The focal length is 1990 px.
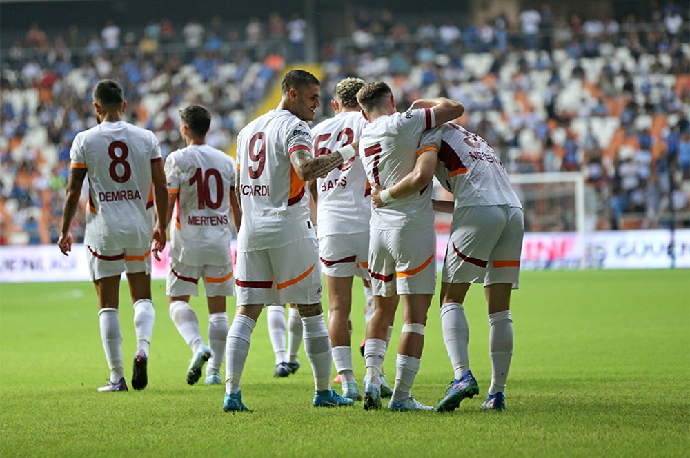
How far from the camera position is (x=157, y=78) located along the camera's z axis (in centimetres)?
7131

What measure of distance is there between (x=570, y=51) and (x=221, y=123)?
12.0 meters

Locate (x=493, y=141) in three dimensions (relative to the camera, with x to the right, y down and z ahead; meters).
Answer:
(4.53, -2.69, 60.78)

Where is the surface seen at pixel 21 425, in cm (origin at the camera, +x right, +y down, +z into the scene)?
(-202, 123, 1239)

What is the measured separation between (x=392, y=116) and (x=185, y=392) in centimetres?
372

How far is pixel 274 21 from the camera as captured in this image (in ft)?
249

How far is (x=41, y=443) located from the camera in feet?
36.3

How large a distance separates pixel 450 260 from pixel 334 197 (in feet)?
8.04

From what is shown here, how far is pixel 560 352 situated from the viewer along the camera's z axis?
20109 millimetres

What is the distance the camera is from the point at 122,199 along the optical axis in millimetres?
16062

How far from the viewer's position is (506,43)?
67375 mm

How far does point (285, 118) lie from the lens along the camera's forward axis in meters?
12.9

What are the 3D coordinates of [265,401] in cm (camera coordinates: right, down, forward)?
(-56, 123, 1420)

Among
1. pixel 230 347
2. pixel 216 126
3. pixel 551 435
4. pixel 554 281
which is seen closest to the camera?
pixel 551 435

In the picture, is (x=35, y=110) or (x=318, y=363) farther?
(x=35, y=110)

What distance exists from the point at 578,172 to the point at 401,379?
147ft

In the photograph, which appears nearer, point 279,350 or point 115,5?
point 279,350

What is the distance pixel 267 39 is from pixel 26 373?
55.6 m

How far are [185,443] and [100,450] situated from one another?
19.1 inches

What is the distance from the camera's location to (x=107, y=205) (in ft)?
52.3

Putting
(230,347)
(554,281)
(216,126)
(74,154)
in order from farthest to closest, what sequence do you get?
(216,126)
(554,281)
(74,154)
(230,347)

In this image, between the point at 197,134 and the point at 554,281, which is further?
the point at 554,281

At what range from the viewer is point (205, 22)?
257 ft
